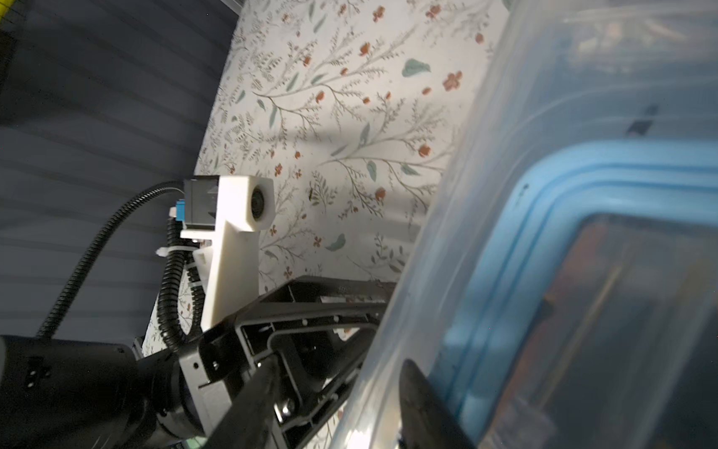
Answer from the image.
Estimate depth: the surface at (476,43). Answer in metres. Around 0.24 m.
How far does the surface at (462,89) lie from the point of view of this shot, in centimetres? Close to 24 cm.
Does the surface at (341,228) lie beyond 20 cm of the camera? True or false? true
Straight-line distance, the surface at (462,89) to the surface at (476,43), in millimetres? Close to 39 mm.
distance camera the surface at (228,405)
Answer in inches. Roughly 5 in from the viewpoint.
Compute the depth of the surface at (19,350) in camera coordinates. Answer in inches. Close to 5 in.
